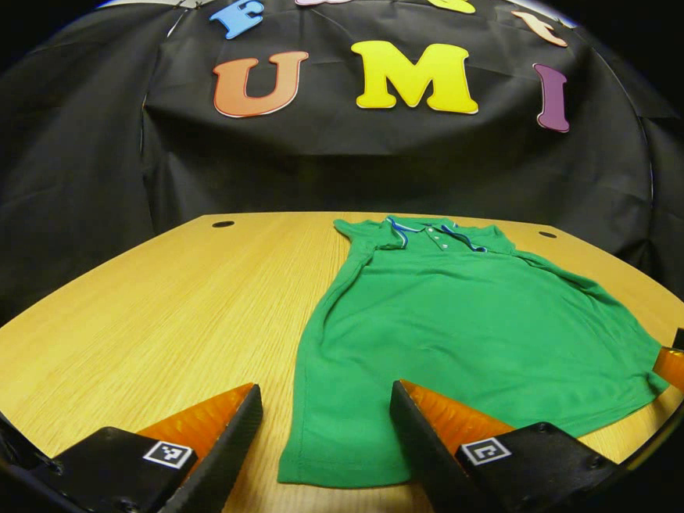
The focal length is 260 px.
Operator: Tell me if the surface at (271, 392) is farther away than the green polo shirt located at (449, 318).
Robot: Nope.
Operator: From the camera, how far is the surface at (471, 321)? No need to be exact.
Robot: Its depth is about 22 cm.
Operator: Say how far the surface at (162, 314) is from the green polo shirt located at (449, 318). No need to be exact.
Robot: I get 30 cm.
